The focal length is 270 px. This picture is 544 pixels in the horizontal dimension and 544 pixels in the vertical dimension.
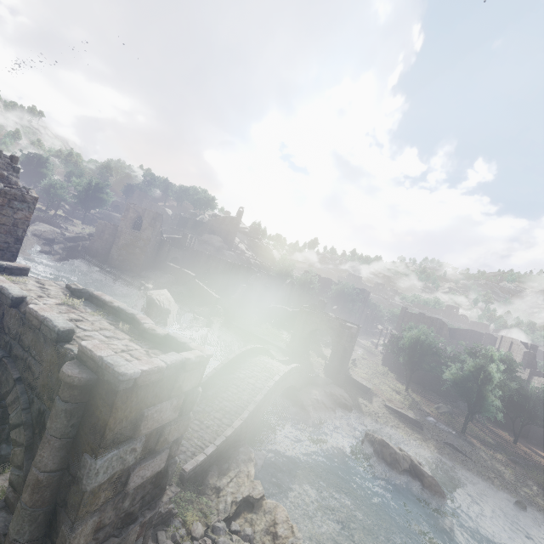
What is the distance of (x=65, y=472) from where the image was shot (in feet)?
16.2

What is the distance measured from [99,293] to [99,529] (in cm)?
595

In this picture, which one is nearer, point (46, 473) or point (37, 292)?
point (46, 473)

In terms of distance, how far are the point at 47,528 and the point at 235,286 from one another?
48.8 metres

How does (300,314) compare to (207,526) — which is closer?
(207,526)

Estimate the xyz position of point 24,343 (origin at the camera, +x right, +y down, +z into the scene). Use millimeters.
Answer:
(-5498, 1594, 6035)

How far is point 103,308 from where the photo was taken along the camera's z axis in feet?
27.6

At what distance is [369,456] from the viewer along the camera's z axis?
70.4 feet

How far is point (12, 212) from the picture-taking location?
11070 millimetres

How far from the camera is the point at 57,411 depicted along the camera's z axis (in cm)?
480

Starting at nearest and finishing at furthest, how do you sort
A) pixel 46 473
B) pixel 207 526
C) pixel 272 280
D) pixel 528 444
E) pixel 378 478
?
pixel 46 473, pixel 207 526, pixel 378 478, pixel 528 444, pixel 272 280

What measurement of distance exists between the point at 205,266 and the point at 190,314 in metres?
19.9

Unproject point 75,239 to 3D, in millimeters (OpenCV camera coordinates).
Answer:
(-36692, -6102, 50719)

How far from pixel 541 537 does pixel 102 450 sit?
31.1 meters

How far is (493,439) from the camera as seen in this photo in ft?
101

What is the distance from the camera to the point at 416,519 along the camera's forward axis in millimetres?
17016

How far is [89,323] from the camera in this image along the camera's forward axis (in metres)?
7.04

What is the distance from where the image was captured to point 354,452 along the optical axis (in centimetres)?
2162

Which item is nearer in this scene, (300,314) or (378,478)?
(378,478)

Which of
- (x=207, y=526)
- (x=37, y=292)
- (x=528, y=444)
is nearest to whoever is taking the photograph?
(x=37, y=292)

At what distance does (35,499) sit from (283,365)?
770 inches

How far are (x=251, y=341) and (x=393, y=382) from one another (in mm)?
20480

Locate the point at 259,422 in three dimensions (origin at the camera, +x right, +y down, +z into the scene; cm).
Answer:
(-96, 1178, 2123)
